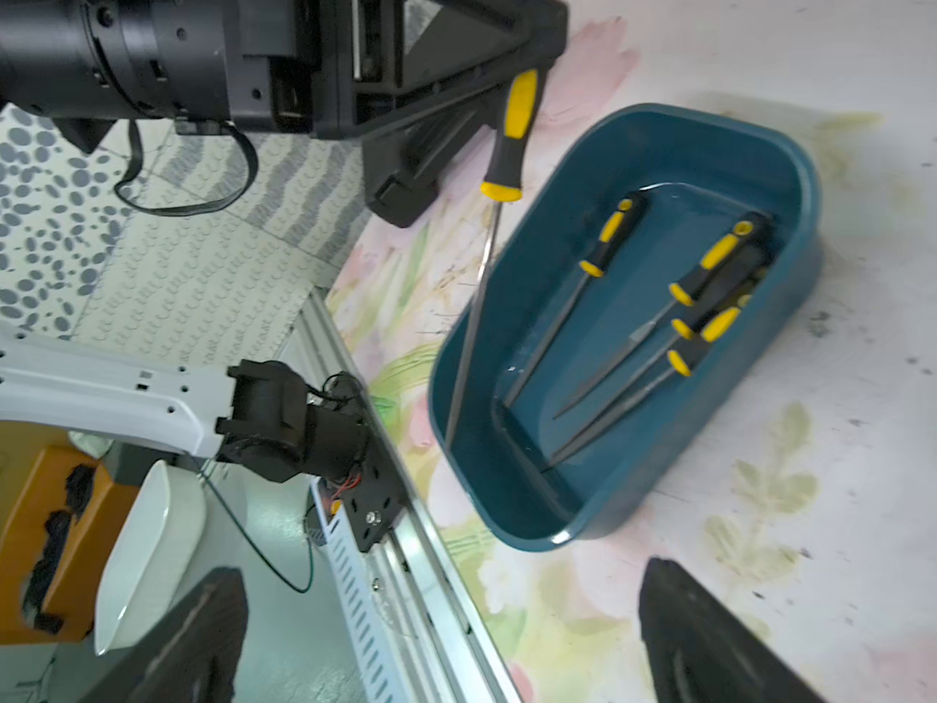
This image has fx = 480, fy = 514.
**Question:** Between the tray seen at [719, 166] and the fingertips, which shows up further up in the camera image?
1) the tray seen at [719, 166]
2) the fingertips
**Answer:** 1) the tray seen at [719, 166]

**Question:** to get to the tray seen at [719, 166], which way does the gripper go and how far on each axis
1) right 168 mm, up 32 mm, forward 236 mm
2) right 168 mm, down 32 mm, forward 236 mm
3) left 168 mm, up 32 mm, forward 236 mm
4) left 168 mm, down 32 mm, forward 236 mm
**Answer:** 1) right 168 mm, up 32 mm, forward 236 mm

